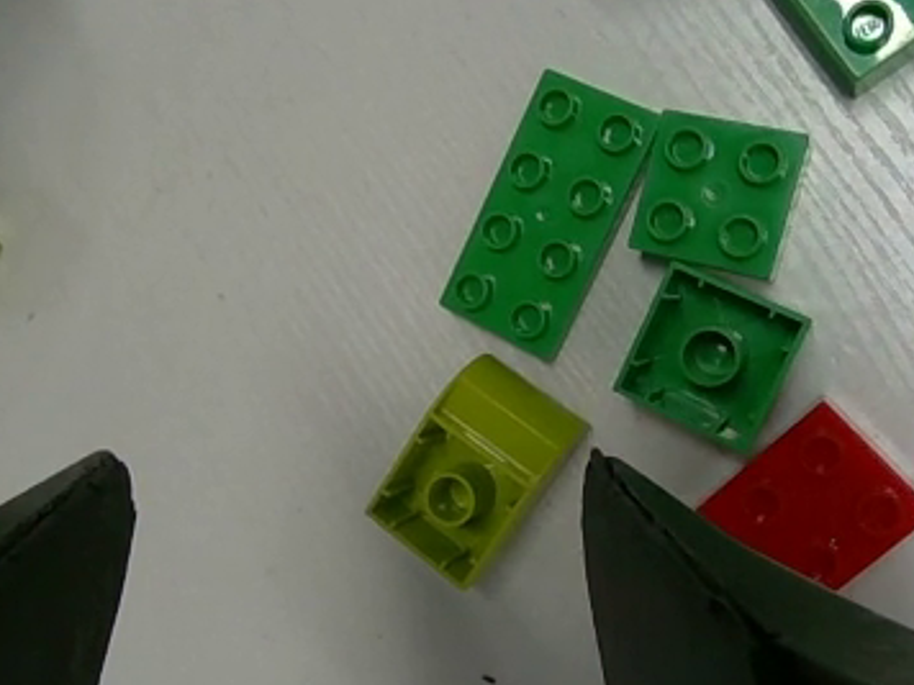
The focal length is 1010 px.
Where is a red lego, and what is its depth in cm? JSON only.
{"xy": [817, 504], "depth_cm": 21.2}
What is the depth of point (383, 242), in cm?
27.1
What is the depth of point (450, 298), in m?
0.254
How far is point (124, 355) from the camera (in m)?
0.307
